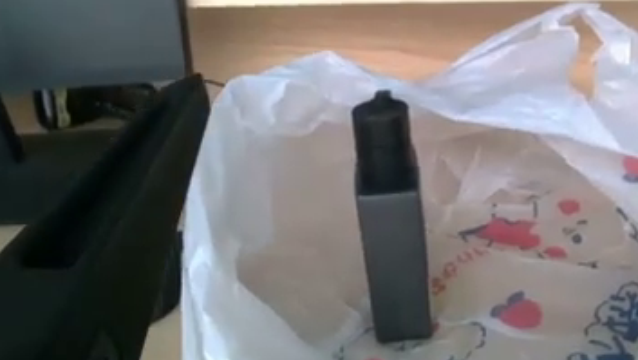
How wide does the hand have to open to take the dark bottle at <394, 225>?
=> About 3 cm.
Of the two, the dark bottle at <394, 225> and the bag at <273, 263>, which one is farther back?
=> That's the bag.
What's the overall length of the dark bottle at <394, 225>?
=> It measures roughly 14 cm.
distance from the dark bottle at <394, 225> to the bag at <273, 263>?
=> 12 cm
